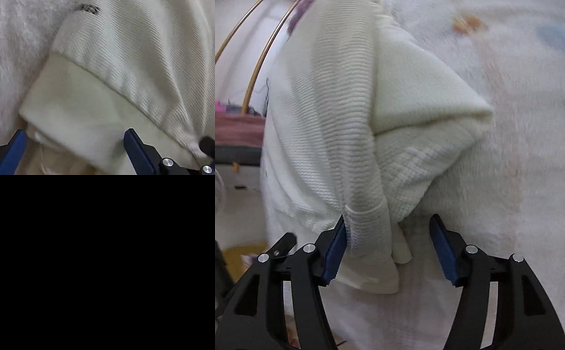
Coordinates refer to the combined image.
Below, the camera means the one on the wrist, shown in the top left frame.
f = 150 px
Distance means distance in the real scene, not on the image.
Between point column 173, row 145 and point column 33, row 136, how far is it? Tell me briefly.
Around 0.124 m.
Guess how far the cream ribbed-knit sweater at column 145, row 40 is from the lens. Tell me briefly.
0.129 m from the camera.
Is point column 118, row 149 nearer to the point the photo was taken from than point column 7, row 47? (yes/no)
Yes
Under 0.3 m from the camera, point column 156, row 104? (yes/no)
Yes
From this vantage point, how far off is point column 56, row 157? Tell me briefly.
About 0.121 m.
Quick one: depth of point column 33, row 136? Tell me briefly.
Around 0.109 m.
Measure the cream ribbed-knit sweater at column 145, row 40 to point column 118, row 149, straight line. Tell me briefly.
Roughly 0.095 m in a straight line.
